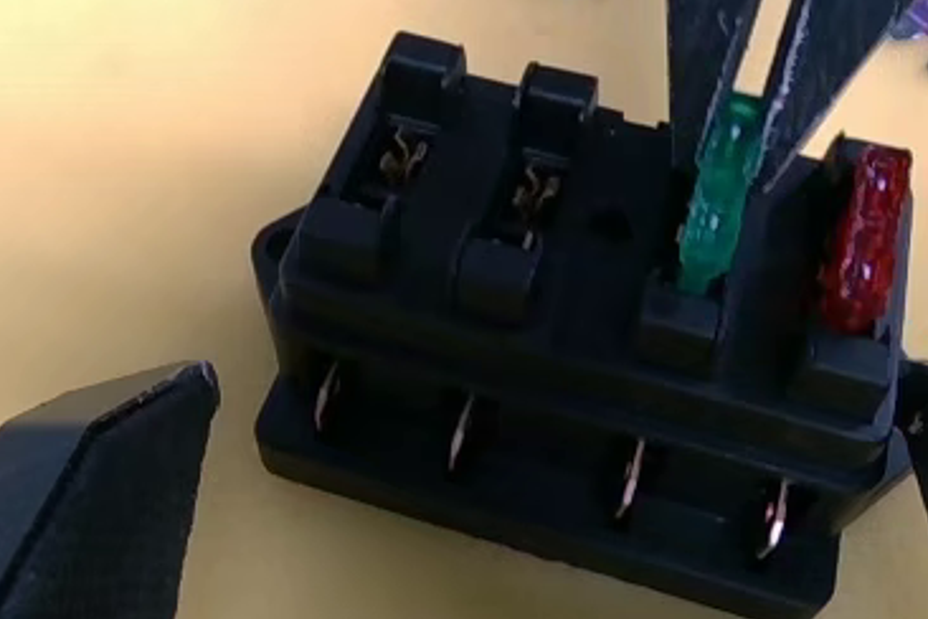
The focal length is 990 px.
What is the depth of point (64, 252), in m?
0.133
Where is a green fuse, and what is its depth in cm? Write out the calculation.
Position in the image: (728, 153)
Edges: (694, 293), (744, 94)
Size in pixels = √((744 − 694)² + (293 − 94)²) = 205 px
Real size ≈ 2.1 cm
Depth = focal length × real size ÷ size in pixels = 990 × 2.1 ÷ 205 = 10.1 cm
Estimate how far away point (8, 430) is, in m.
0.077
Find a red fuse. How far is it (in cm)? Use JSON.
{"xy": [858, 275], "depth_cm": 8.6}
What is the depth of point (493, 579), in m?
0.113
